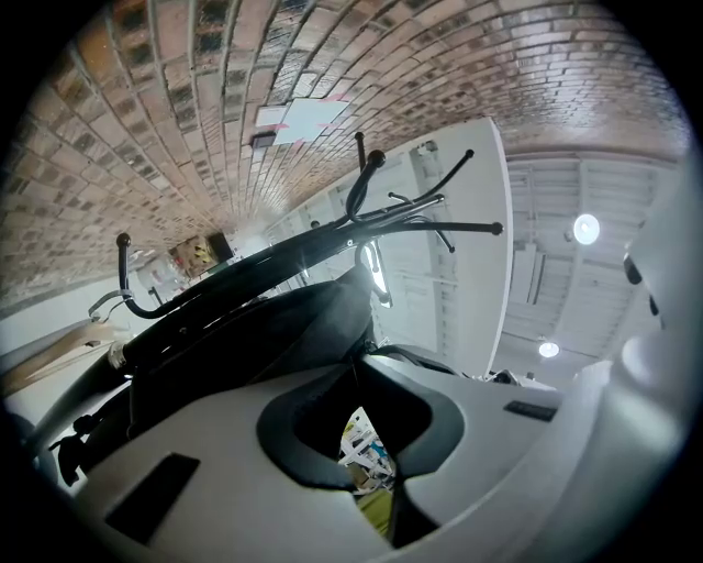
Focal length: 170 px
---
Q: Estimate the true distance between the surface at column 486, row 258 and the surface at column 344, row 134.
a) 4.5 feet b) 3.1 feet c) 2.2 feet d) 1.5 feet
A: a
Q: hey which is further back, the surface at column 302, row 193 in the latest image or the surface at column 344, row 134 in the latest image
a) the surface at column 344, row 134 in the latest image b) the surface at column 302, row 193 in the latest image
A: b
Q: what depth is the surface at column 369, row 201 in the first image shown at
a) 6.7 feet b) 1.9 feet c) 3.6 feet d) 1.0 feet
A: a
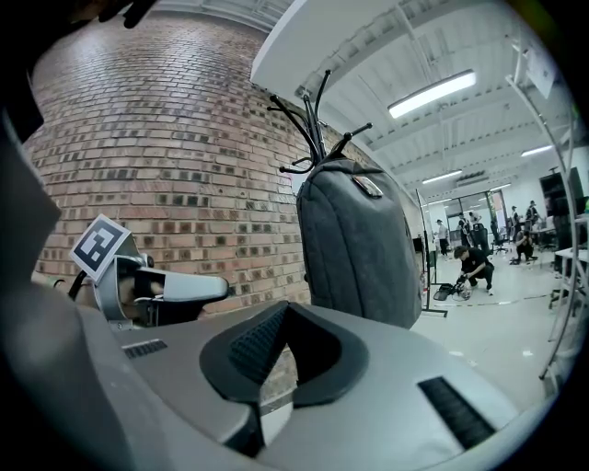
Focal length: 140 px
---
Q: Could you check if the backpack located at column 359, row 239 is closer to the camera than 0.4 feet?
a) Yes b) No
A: b
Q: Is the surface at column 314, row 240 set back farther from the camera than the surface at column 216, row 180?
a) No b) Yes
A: a
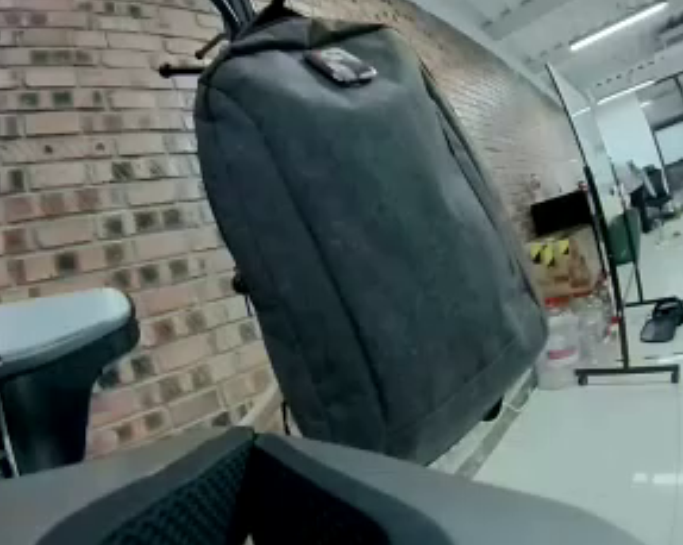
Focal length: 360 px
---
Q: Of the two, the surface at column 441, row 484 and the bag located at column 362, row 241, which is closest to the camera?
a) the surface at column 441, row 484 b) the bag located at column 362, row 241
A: a
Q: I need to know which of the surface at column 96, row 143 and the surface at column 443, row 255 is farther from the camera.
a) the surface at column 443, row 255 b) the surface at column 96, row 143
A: b
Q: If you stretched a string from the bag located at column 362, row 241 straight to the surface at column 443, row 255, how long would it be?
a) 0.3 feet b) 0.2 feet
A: b
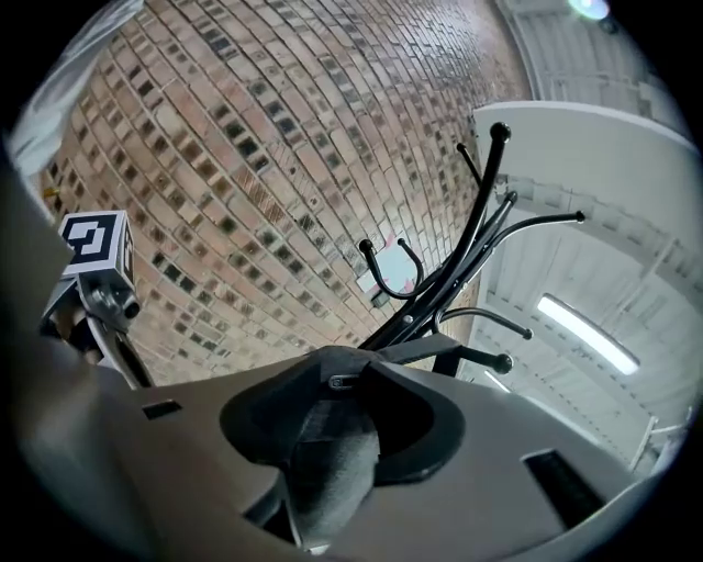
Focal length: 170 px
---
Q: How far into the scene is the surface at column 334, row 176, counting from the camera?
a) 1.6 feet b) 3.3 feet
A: a
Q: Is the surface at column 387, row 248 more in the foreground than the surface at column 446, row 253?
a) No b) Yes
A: b
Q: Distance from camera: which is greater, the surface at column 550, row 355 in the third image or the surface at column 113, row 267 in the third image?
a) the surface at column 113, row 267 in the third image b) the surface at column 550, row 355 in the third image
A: b
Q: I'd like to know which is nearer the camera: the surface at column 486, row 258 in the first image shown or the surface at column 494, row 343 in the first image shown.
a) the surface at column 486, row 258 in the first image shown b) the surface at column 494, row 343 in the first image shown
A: a
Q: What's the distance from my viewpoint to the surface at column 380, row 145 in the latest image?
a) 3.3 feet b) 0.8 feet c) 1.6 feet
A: c
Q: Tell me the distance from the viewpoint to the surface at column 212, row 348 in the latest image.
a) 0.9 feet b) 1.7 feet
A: b
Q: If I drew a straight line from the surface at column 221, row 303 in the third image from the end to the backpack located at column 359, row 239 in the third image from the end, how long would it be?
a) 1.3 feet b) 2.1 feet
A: b
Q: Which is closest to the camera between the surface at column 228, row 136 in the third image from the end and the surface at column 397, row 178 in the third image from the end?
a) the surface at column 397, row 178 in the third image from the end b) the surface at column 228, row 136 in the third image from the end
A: b
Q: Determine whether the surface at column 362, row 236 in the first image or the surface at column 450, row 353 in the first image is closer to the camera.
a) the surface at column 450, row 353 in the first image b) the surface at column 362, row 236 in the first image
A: b
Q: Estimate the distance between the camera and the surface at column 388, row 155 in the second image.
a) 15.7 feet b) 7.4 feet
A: b
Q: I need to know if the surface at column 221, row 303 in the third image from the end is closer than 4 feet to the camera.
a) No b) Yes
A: b
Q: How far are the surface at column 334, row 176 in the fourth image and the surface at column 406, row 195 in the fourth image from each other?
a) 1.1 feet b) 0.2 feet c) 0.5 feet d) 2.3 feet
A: a
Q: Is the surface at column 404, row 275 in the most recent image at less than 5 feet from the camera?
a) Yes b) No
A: a
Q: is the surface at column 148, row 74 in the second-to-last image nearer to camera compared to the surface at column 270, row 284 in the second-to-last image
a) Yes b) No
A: b
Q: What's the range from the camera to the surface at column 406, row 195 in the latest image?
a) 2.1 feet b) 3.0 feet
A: a
